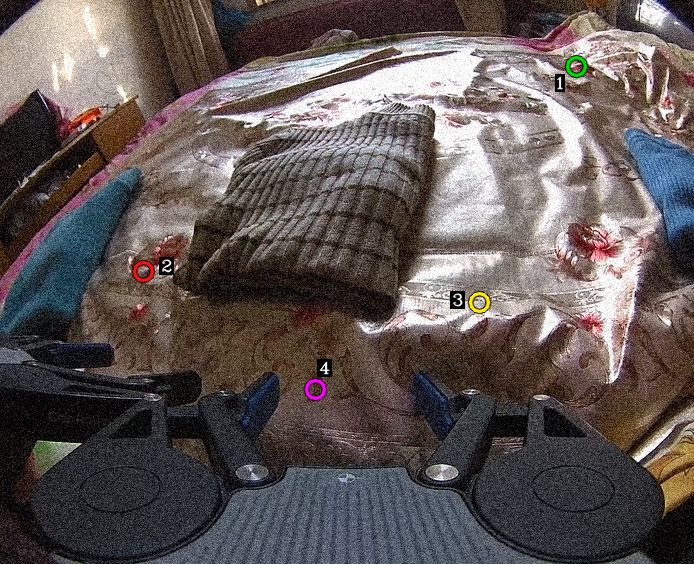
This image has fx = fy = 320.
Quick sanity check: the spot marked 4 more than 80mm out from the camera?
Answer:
yes
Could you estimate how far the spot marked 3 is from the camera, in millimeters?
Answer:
~195mm
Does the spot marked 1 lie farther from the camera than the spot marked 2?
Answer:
yes
